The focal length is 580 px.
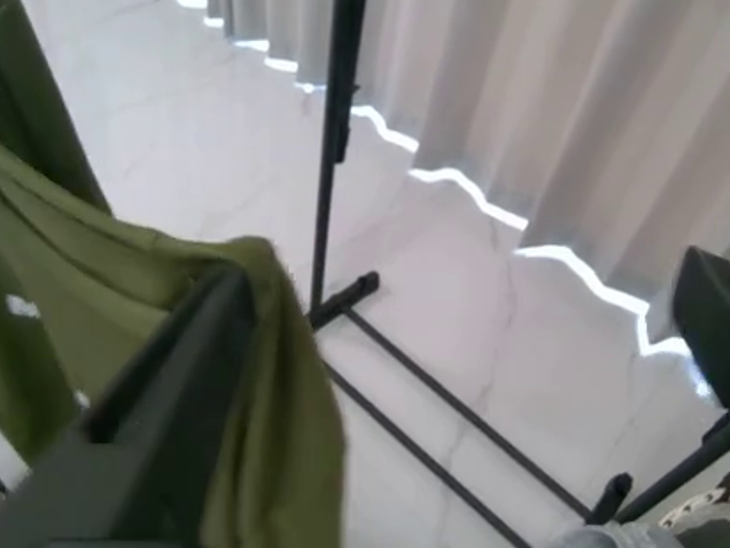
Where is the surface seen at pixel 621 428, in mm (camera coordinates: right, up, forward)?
(573, -346, 1220)

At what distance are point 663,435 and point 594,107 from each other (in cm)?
76.3

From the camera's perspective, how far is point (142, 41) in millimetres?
2000

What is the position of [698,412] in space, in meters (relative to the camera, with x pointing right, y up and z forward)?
(0.790, -0.328, 1.267)

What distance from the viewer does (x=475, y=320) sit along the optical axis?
4.517 ft

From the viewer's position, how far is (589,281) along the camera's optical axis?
150.2cm

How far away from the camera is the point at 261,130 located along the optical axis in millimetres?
1765

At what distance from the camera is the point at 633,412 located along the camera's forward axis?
1.25 meters

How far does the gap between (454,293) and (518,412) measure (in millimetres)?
345

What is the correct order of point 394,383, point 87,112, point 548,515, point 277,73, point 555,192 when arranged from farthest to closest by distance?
point 277,73 → point 87,112 → point 555,192 → point 394,383 → point 548,515

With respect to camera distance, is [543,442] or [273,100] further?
[273,100]

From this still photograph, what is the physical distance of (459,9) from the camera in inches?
54.87

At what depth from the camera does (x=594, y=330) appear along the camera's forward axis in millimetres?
1398

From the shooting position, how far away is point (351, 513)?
1.04 m

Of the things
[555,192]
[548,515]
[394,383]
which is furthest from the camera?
[555,192]

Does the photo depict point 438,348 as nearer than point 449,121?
Yes

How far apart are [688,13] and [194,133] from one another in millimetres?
1304

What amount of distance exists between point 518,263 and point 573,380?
370 mm

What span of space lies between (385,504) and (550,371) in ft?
1.66

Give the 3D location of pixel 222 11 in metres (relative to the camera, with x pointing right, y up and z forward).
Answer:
(-0.490, 0.913, 2.054)

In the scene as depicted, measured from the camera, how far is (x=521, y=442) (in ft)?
3.84

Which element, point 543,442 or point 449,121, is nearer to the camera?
point 543,442

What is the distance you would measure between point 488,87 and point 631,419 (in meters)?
0.91
